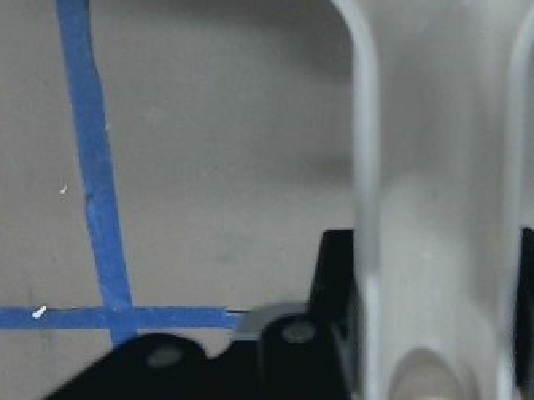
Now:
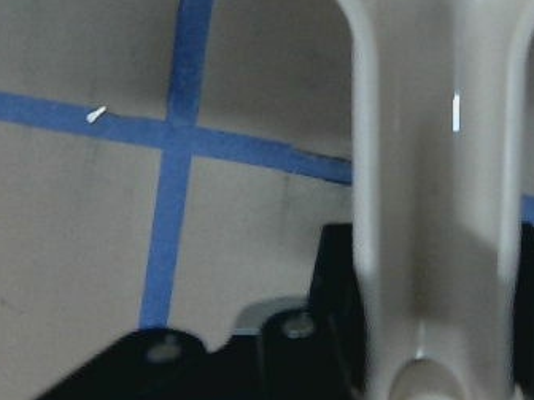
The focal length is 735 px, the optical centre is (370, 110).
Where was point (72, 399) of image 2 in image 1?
on the gripper
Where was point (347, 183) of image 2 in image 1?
hidden
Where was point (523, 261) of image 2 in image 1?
on the gripper
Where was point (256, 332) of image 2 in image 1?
on the gripper
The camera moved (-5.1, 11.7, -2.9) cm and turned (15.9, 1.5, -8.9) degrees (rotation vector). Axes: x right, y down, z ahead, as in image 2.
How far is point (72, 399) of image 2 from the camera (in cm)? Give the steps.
Match in image 1: it moves with the camera, so can't triangulate
Estimated depth: about 9.2 cm
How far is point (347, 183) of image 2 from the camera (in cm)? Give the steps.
Match in image 1: hidden, so can't triangulate
Estimated depth: about 24.3 cm
